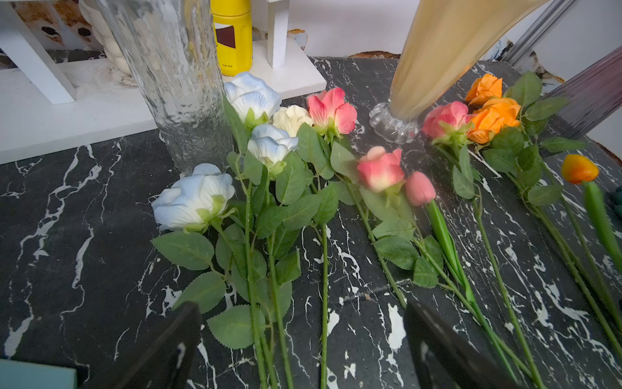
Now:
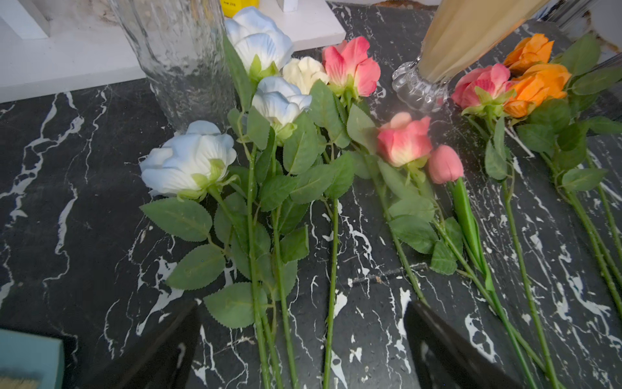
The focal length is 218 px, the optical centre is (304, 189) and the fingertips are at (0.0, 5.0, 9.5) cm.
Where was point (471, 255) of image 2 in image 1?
[451, 269]
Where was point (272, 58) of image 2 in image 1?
[263, 109]
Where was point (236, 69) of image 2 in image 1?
[233, 121]
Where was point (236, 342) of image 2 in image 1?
[237, 364]
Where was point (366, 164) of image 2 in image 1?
[350, 192]
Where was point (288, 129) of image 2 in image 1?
[278, 166]
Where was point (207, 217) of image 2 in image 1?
[209, 247]
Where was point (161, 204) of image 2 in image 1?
[169, 237]
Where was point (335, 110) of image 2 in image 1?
[319, 147]
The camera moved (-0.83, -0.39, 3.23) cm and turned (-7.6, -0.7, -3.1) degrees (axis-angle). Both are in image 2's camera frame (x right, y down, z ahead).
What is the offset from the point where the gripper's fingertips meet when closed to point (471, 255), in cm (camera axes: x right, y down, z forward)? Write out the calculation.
In image 1: (451, 269)
Lens distortion: small
Corrected for the turn = (451, 269) rotated by (7.6, 0.7, 3.1) degrees = (445, 246)
Shift in x = 445 - 471 = -26 px
Pixels from centre = 445 - 304 = 141 px
Depth = (focal length * move right - pixels from centre * move ahead) / shift = (218 * (-0.83) - 141 * 3.23) / (-26) = (-180.94 - 455.43) / (-26) = -636.37 / (-26) = 24.5 cm
Right of the camera ≈ 18.9 cm
Down from the camera ≈ 6.9 cm
Offset = (right, down, depth) - fingertips = (18.9, 6.9, 24.5) - (0.0, 5.0, 9.5) = (18.9, 1.9, 15.0) cm
Between the fingers? no
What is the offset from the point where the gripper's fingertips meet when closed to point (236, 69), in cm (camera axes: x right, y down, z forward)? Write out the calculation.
In image 1: (233, 121)
Lens distortion: small, but non-square pixels can throw off triangulation
Depth ≈ 18.4 cm
Right of the camera ≈ -5.7 cm
Down from the camera ≈ -9.5 cm
Offset = (right, down, depth) - fingertips = (-5.7, -9.5, 18.4) - (0.0, 5.0, 9.5) = (-5.7, -14.5, 8.9) cm
Between the fingers? no
